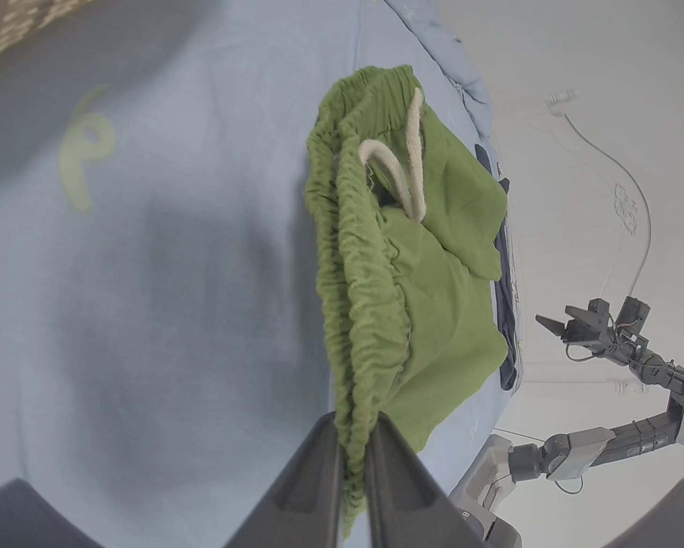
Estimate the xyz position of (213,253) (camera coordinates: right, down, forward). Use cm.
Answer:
(-5.3, -0.9, 9.4)

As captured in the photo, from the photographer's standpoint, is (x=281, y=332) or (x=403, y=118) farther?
(x=403, y=118)

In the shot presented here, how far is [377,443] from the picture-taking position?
0.223 feet

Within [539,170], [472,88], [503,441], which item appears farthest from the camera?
[539,170]

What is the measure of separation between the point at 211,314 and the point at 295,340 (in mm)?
43

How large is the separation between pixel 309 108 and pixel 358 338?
14.7cm

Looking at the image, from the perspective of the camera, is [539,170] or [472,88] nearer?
[472,88]

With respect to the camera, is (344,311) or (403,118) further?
(403,118)

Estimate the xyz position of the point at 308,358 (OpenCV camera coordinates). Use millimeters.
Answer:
(-18, 43, 120)

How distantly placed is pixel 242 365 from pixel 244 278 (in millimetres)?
37

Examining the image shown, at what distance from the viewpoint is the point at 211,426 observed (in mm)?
80

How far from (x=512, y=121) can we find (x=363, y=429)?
5.145 ft

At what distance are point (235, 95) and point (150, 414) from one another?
148 mm

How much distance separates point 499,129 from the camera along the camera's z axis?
41.50 inches

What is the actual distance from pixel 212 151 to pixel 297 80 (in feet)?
0.293

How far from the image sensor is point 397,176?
0.417 ft

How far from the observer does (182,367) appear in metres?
0.078

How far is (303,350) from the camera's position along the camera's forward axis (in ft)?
0.389

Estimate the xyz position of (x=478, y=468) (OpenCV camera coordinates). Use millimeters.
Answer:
(252, 359, 325)

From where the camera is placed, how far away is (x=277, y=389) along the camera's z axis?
0.343ft

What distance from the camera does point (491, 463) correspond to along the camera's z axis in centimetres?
35.1

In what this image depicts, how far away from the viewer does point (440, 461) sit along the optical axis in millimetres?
223

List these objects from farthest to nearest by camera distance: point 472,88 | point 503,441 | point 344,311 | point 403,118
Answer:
point 472,88 → point 503,441 → point 403,118 → point 344,311
